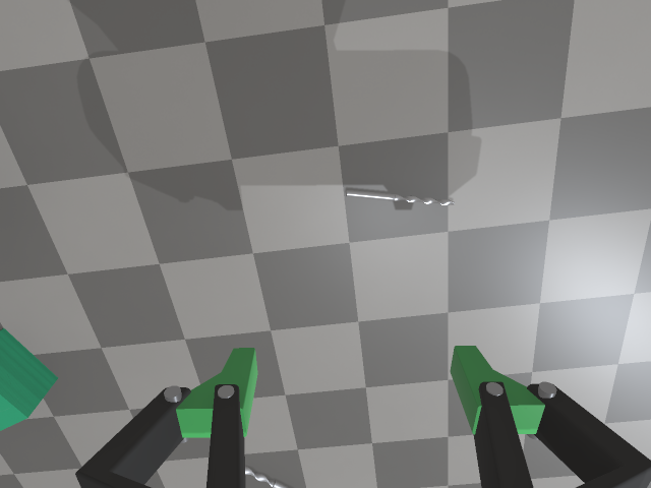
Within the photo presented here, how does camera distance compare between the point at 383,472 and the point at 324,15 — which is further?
the point at 383,472

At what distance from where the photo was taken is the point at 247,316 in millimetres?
230

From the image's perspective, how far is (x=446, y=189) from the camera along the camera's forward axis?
0.651ft

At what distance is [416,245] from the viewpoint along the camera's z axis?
0.21m

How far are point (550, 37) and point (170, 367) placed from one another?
0.801 feet

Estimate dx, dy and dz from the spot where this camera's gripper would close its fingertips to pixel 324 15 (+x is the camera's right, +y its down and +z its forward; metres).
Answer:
(-0.010, -0.127, 0.021)

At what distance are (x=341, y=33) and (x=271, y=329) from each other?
0.487 feet

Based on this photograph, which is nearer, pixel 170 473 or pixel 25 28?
pixel 25 28

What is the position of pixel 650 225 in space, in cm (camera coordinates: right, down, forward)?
(15.4, -0.9, 20.6)

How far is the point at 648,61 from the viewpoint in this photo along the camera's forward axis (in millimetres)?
174

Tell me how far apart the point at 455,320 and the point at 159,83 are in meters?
0.18

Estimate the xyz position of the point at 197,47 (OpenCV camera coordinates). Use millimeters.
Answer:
(-51, -78, 172)

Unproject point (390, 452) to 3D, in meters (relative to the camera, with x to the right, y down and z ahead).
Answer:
(0.041, 0.134, 0.278)

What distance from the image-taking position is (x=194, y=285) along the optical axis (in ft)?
0.73

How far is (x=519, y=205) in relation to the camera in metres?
0.20

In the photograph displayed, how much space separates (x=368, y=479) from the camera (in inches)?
11.40

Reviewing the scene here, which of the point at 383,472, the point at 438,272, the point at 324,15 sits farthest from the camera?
the point at 383,472

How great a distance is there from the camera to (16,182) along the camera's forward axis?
19.7cm

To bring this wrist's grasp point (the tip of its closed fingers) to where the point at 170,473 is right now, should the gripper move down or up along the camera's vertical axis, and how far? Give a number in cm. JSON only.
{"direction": "down", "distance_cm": 11.2}

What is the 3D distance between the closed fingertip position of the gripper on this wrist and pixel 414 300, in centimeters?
8.8

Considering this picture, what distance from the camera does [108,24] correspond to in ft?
0.55

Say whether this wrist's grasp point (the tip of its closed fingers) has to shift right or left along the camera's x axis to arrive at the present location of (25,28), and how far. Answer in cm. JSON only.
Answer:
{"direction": "left", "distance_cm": 12.6}

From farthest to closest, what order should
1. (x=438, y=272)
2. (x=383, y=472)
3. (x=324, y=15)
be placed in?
(x=383, y=472) → (x=438, y=272) → (x=324, y=15)

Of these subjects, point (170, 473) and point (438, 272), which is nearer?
point (438, 272)

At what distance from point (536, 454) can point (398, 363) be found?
0.12 meters

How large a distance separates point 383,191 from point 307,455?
183mm

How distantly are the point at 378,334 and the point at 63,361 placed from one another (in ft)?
0.58
